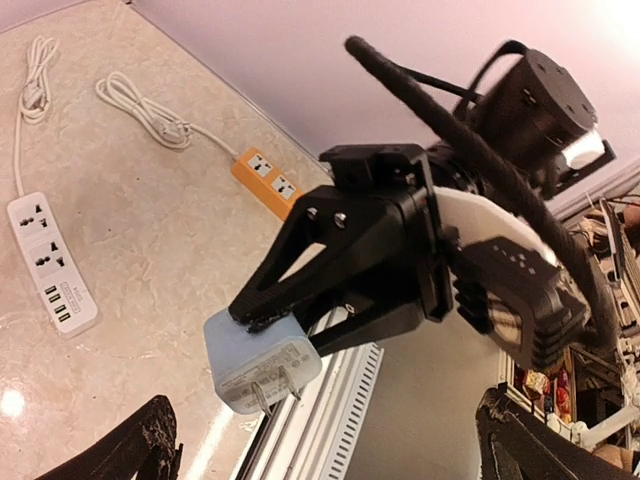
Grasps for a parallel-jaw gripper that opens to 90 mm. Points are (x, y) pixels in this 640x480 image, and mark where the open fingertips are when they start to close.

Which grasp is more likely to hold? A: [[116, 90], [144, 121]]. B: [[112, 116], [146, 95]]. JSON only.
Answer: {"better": "B", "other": "too_narrow"}

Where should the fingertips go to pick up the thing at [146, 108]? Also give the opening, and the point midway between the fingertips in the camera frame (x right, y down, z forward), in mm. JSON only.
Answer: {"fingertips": [[142, 138], [180, 113]], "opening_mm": 88, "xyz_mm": [-236, -172, 472]}

